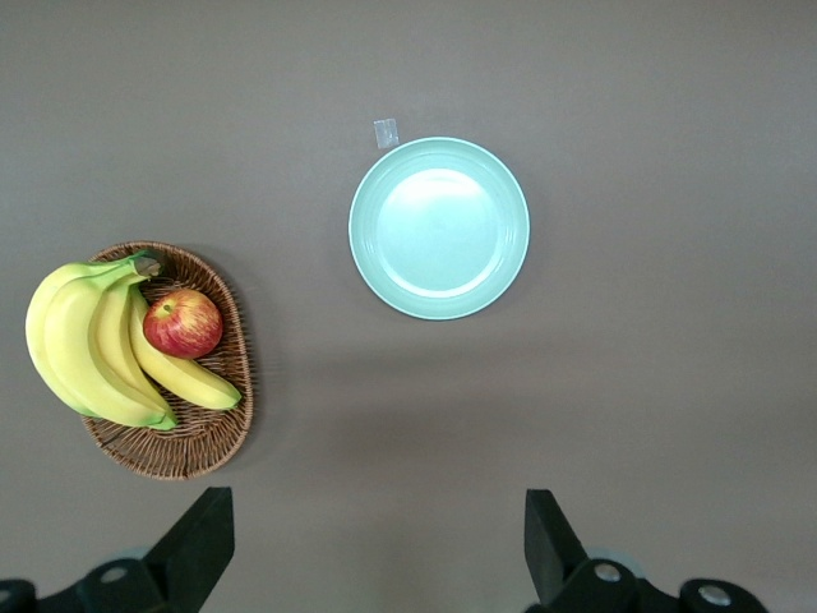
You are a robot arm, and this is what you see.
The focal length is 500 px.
Relative to the photo, should the mint-green plate at pixel (438, 217) be pushed down or up so it arrives at the red-yellow apple?
A: up B: down

B

Is the red-yellow apple found to the left or right of the mint-green plate at pixel (438, 217) in this wrist-cam image?
A: right B: left

B

